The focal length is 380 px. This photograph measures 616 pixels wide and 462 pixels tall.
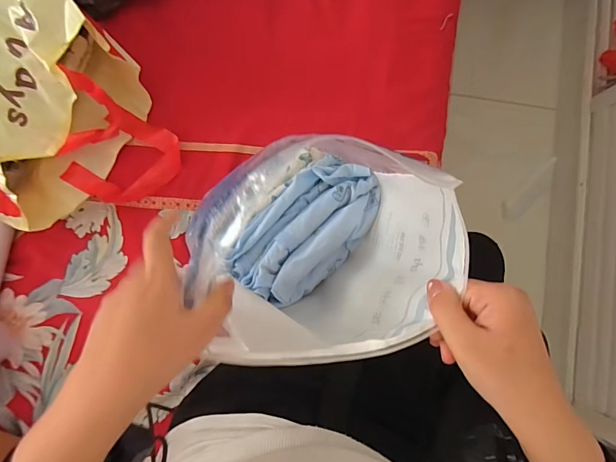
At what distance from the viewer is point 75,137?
1.742 ft

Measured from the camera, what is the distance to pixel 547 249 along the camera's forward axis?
1.056m

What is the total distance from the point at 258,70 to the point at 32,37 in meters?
0.292

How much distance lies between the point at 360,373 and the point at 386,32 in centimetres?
50.5

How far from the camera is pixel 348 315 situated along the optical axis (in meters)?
0.406

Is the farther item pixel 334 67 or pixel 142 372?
pixel 334 67

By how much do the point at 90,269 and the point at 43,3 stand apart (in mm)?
340

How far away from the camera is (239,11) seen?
600mm

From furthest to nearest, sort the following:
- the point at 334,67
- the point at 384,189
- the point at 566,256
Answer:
1. the point at 566,256
2. the point at 334,67
3. the point at 384,189

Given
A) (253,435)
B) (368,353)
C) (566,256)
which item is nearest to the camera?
(368,353)

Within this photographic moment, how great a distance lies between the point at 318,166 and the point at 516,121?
812mm

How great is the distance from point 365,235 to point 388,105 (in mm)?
241

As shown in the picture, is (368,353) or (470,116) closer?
(368,353)

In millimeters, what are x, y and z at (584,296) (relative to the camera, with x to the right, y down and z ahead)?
(673, 159, 927)

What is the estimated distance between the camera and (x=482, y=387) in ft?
0.870

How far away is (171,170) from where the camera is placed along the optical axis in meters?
0.562

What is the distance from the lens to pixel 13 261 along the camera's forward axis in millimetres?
552

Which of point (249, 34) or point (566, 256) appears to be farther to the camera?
point (566, 256)

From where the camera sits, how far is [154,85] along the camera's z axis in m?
0.580

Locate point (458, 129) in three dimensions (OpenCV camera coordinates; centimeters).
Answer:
(44.4, -29.9, 112.3)

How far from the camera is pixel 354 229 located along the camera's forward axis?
44.5 centimetres

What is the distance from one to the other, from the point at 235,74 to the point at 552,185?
952 mm

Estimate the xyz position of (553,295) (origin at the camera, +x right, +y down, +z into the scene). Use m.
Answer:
(0.650, 0.171, 1.006)
